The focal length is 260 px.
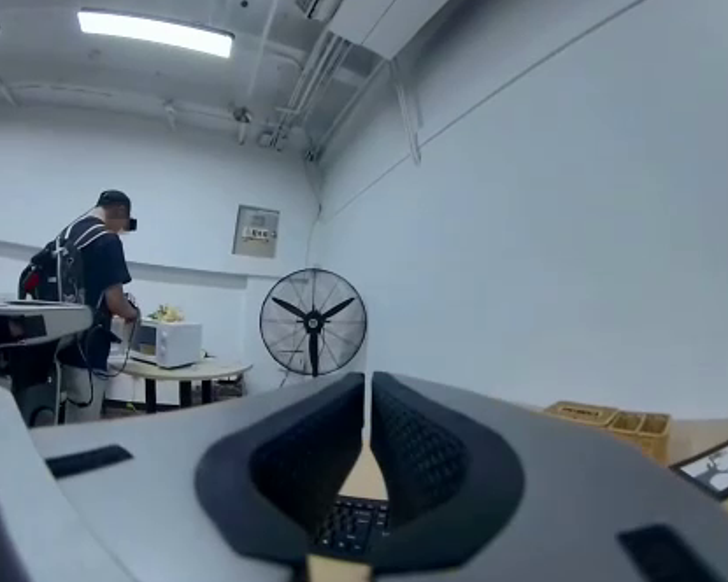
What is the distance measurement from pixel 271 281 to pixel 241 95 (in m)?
1.947

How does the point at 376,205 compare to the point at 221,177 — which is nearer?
the point at 376,205

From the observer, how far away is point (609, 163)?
60.4cm

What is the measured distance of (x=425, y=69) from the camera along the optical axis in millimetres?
1369

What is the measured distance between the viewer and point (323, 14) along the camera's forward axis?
1.079 meters

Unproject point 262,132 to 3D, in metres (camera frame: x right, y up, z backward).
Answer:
(-1.128, 1.693, -2.442)

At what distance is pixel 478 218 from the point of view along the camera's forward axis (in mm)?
1102

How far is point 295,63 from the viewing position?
1667mm

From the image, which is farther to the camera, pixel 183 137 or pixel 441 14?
pixel 183 137

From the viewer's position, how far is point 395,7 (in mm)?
987

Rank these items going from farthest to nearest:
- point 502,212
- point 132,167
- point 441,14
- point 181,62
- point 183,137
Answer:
1. point 183,137
2. point 132,167
3. point 181,62
4. point 441,14
5. point 502,212

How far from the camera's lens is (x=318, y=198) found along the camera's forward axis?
293.3 cm

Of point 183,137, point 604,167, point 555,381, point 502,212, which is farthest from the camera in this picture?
point 183,137

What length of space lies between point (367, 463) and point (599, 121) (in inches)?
49.40

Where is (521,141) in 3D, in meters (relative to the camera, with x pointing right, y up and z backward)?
(0.659, 0.597, -0.878)

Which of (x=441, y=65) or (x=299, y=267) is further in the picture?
(x=299, y=267)

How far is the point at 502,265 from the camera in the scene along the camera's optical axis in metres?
0.999

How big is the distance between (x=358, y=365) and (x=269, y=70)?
267.3 cm

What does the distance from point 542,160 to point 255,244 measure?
8.431 feet

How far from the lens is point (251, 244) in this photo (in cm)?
260.3

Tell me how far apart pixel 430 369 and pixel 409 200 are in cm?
96.7

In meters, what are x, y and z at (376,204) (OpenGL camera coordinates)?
(0.091, 0.633, -1.858)

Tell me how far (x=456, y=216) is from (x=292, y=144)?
7.824 ft
